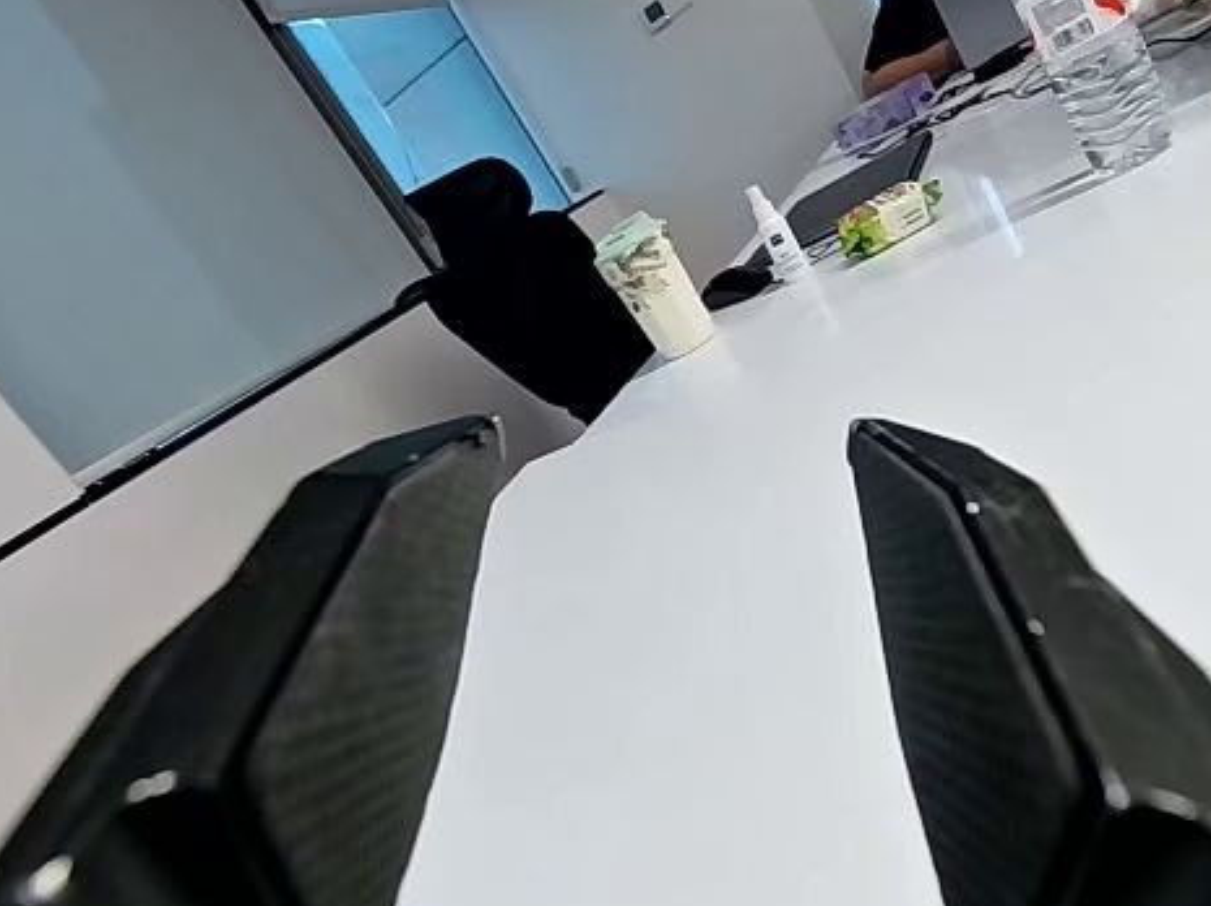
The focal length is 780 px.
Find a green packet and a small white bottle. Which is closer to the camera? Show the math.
Green packet: pixel (904, 206), depth ≈ 81.1 cm
Small white bottle: pixel (787, 256), depth ≈ 92.3 cm
Compare the depths: 81.1 < 92.3
Closer to the camera: green packet
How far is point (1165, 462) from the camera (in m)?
0.313
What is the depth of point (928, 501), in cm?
7.4
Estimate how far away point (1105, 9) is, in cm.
57.8
